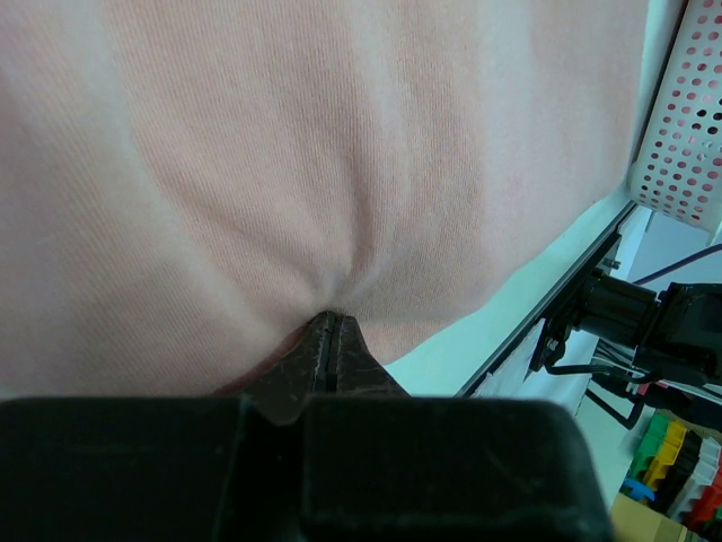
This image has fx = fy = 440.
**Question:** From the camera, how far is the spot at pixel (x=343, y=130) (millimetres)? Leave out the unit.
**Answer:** 105

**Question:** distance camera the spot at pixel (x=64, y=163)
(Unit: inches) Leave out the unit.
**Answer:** 2.9

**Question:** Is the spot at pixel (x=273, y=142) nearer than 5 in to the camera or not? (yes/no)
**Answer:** Yes

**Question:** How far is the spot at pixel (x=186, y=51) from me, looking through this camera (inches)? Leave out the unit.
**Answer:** 3.1

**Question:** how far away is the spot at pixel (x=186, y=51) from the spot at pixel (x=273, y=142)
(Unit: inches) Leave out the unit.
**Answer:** 0.9

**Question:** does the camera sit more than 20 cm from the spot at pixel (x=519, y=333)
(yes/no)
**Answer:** Yes

